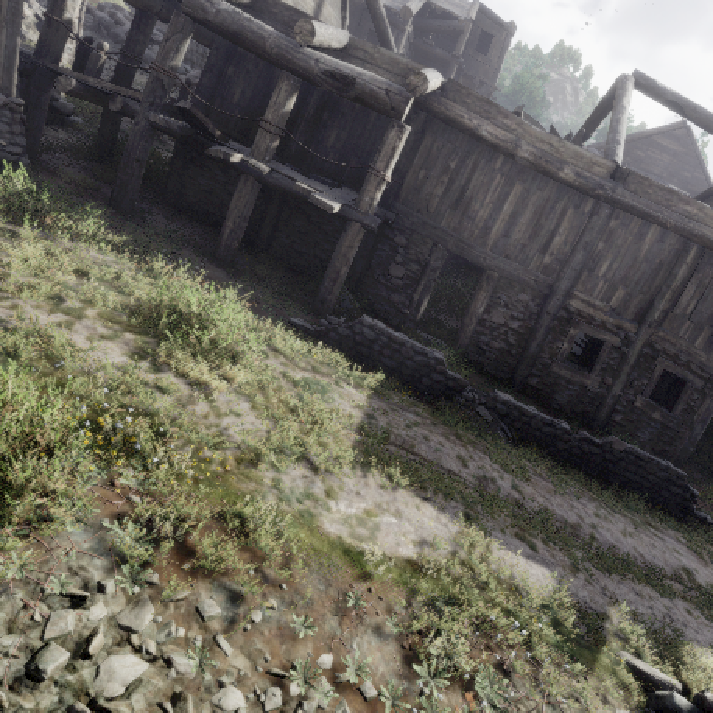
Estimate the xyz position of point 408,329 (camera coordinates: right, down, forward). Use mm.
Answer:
(1417, -676, 12968)

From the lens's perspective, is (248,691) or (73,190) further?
(73,190)

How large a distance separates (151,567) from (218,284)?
6.54 meters

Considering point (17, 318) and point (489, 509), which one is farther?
point (489, 509)

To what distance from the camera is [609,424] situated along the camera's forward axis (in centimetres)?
1265

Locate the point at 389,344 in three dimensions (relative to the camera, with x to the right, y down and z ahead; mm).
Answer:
(687, -199, 9580)

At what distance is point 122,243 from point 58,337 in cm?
395

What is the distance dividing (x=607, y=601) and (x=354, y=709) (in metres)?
3.89

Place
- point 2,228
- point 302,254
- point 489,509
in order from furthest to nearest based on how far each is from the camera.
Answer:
point 302,254
point 2,228
point 489,509

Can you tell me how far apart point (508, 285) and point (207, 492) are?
959cm

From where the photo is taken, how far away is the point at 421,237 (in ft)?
40.7

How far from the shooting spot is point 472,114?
11.5 metres

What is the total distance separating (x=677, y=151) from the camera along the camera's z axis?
2676 centimetres

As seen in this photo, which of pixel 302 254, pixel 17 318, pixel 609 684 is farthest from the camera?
pixel 302 254

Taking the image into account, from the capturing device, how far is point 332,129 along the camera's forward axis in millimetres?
12180

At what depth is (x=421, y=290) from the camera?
41.6 ft

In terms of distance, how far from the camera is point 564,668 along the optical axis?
4.60 metres

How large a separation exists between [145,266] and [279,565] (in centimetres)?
607

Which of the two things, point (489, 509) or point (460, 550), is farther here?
point (489, 509)

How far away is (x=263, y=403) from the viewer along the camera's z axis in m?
6.70

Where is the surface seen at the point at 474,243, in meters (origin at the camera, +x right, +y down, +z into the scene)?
(2.94, -2.74, 12.18)

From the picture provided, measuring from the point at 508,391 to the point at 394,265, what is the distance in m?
4.29

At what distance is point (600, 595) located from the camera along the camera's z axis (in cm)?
583
